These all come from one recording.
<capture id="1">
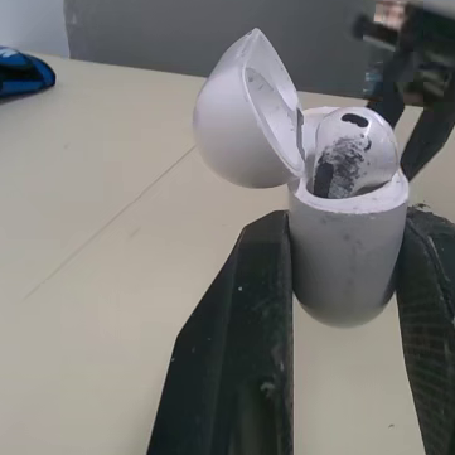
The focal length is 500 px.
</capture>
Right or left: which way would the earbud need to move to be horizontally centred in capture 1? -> left
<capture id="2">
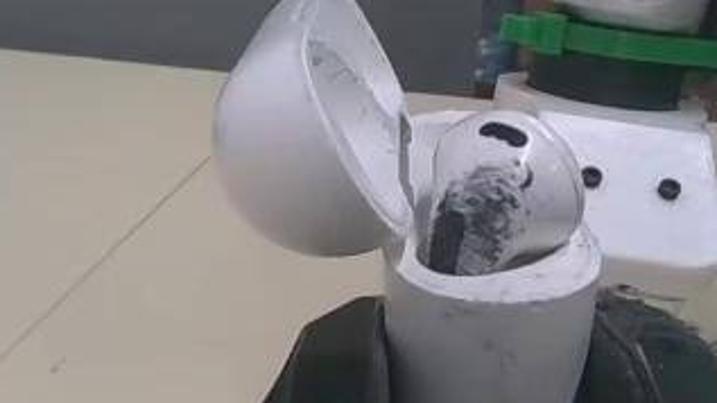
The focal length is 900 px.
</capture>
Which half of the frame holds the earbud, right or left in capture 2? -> right
